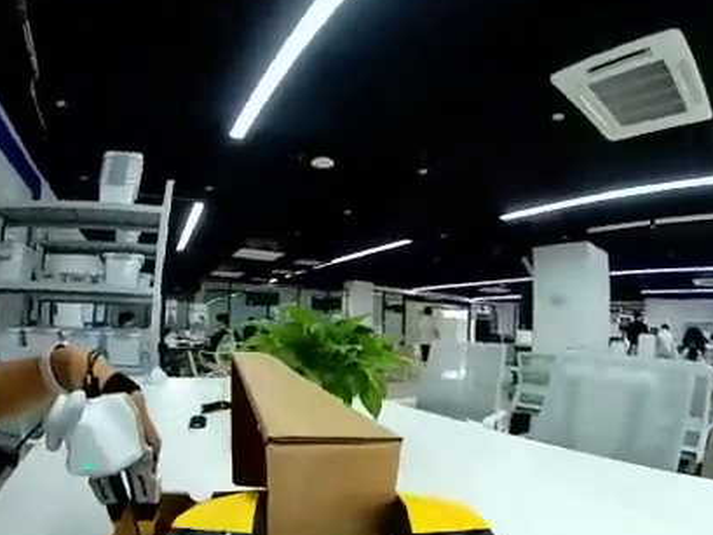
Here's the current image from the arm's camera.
the spot at [563, 169] observed depth: 10.1 feet
farther of the spot at [236, 150] and the spot at [194, 293]: the spot at [194, 293]
distant one of the spot at [265, 101], the spot at [311, 293]: the spot at [311, 293]
the spot at [236, 150]–the spot at [265, 101] distance: 3.4 feet
the spot at [51, 337] range from camera: 6.4 feet
range the spot at [119, 344] to the spot at [563, 169]: 13.3 feet
